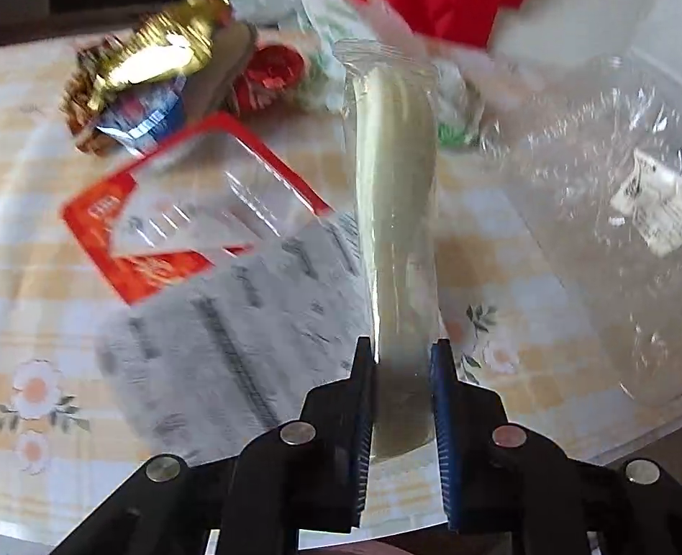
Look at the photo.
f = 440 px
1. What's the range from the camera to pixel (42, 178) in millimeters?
roughly 314 millimeters
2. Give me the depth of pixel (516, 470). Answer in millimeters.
roughly 69 millimeters
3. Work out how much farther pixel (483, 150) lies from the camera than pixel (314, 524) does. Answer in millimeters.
roughly 361 millimeters
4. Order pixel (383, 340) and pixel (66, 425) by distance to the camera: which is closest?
pixel (383, 340)
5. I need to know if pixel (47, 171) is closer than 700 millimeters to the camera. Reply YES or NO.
YES
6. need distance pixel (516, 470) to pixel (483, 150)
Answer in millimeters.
roughly 415 millimeters
